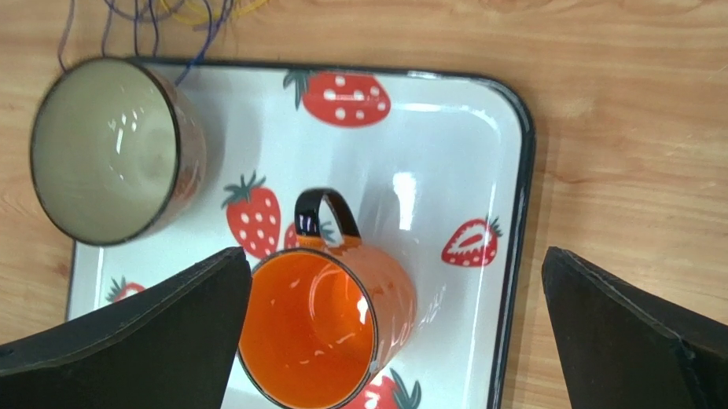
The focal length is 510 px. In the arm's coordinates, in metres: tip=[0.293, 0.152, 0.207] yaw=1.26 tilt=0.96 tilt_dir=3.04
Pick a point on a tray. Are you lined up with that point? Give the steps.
Tray: at (419, 144)
Going straight down, the gripper lands at: (482, 242)
Gap right in the picture ≈ -0.041 m
Gap up in the picture ≈ 0.065 m
Picture right, in the arm's axes = (cos(yaw), sin(yaw)) = (cos(1.26), sin(1.26)) = (0.306, 0.952)
Picture up, in the arm's axes = (-sin(yaw), cos(yaw)) = (-0.952, 0.306)
Move = gap right × picture right + gap up × picture up = -0.041 × (0.306, 0.952) + 0.065 × (-0.952, 0.306) = (-0.074, -0.019) m
Target = tip + move = (0.293, 0.152) + (-0.074, -0.019) = (0.219, 0.133) m
Distance to move = √((-0.074)² + (-0.019)²) = 0.076 m
Lined up (within 0.02 m)? 0.076 ≥ 0.02, so no
